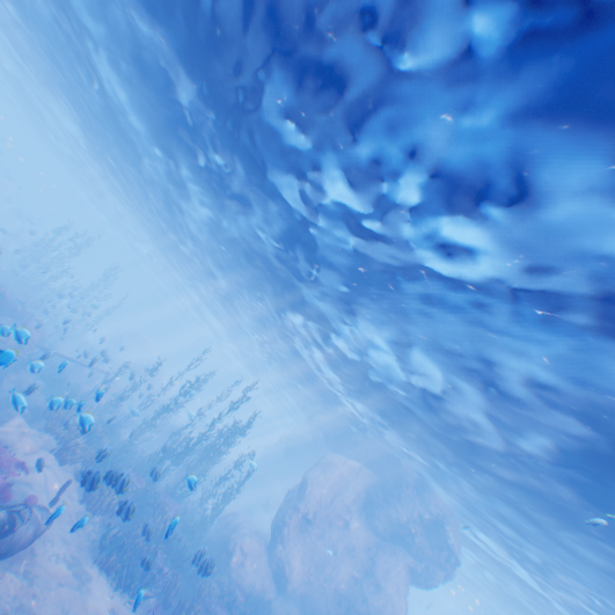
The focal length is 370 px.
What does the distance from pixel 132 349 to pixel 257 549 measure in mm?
33790

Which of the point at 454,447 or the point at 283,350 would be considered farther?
the point at 283,350

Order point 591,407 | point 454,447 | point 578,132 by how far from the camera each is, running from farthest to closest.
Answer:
point 454,447, point 591,407, point 578,132

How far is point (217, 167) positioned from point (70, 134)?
27.6 metres

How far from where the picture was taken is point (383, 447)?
2673 centimetres

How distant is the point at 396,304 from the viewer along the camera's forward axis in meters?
12.6

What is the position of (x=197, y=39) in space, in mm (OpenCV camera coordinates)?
(-3210, -7773, 10420)

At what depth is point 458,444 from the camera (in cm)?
1686

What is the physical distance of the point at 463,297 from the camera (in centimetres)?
998

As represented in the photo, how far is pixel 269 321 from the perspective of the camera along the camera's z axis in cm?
2614

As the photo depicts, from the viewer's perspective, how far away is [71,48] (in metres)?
17.9

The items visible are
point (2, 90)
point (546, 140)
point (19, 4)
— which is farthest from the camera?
point (2, 90)

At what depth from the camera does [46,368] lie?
21.5 m

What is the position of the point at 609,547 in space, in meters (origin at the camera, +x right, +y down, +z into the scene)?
(10.23, 8.15, 13.52)

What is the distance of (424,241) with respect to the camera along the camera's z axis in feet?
31.4

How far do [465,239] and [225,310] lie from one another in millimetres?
29494

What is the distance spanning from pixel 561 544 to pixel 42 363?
21.1 m

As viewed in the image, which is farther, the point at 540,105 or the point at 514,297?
the point at 514,297

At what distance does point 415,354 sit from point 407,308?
8.45ft

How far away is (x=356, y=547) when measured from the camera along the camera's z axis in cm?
2232

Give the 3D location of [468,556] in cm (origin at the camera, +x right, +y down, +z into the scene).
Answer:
(1260, 1963, 3059)

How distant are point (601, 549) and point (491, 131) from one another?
51.1 feet

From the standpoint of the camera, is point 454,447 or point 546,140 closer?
point 546,140
